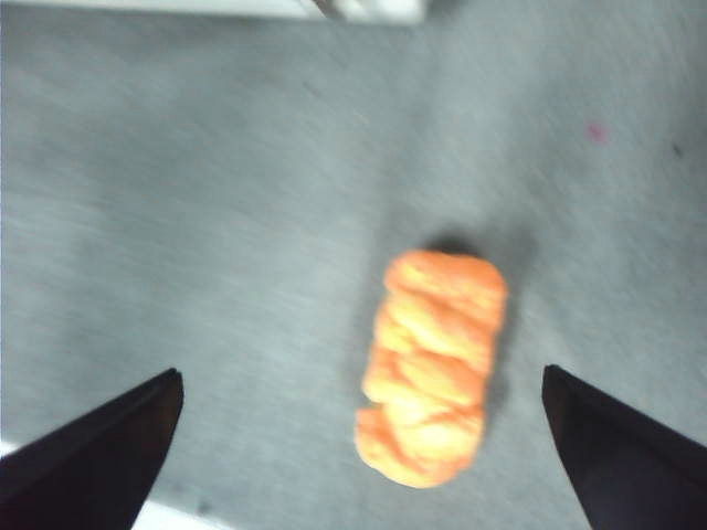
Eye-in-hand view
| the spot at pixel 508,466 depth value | 25 centimeters |
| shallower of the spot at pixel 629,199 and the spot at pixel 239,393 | the spot at pixel 629,199 |
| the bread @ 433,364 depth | 22 centimeters |
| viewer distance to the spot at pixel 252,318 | 29 centimeters |
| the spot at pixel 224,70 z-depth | 31 centimeters |
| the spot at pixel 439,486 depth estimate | 25 centimeters |
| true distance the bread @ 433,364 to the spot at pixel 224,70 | 22 centimeters |
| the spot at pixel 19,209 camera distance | 34 centimeters |
